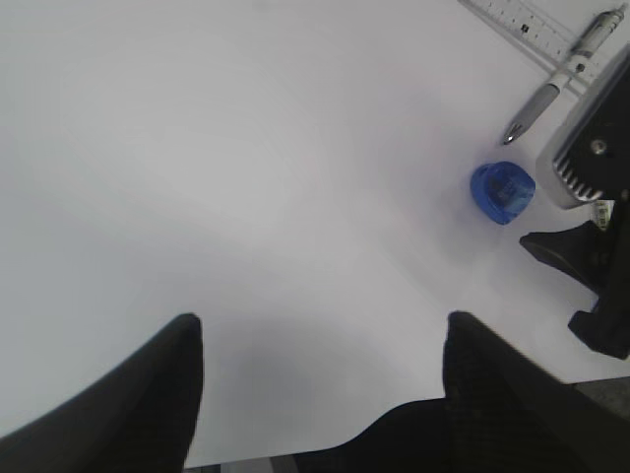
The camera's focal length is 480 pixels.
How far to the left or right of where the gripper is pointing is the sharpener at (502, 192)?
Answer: 12cm right
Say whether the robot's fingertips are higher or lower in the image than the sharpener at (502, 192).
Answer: lower
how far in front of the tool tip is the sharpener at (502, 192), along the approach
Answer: 21cm
